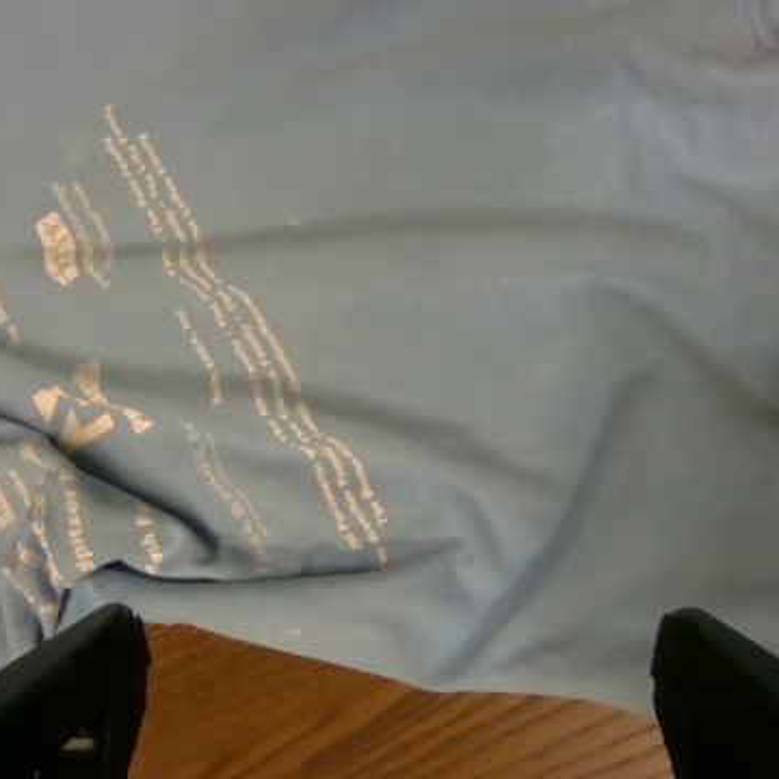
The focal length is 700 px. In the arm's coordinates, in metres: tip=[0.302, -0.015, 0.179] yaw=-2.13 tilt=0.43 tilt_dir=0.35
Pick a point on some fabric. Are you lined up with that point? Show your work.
Fabric: pixel (407, 336)
Spot straight below the gripper: (568, 400)
Offset right in the image ≈ -0.067 m
Offset up in the image ≈ 0.022 m
Image right, in the arm's axes = (cos(yaw), sin(yaw)) = (cos(-2.13), sin(-2.13)) = (-0.531, -0.848)
Image up, in the arm's axes = (-sin(yaw), cos(yaw)) = (0.848, -0.531)
Move = offset right × image right + offset up × image up = -0.067 × (-0.531, -0.848) + 0.022 × (0.848, -0.531) = (0.054, 0.045) m
New position = tip + move = (0.302, -0.015) + (0.054, 0.045) = (0.356, 0.030) m
Length of the move = √(0.054² + 0.045²) = 0.070 m
Lined up (within 0.02 m)? 0.070 ≥ 0.02, so no
